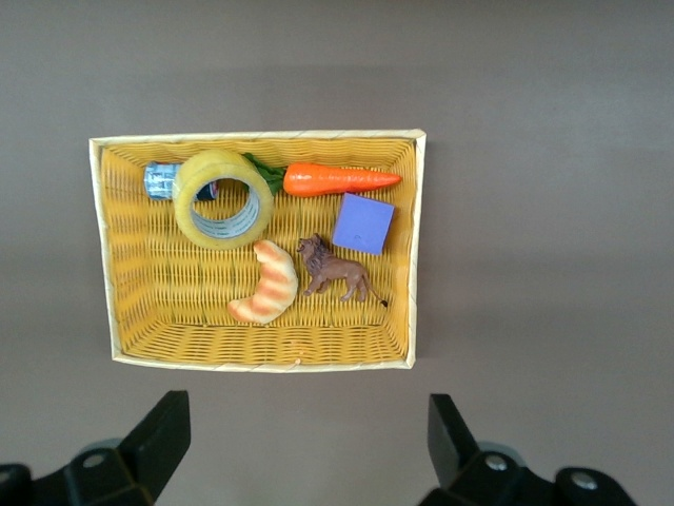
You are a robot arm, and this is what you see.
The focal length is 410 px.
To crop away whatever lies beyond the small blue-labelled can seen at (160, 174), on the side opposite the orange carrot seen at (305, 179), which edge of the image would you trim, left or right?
Left.
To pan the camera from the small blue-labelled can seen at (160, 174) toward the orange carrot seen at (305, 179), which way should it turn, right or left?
Right.
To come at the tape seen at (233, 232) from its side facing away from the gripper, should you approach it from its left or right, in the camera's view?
Left.
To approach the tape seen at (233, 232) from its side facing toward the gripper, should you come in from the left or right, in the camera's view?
Right.
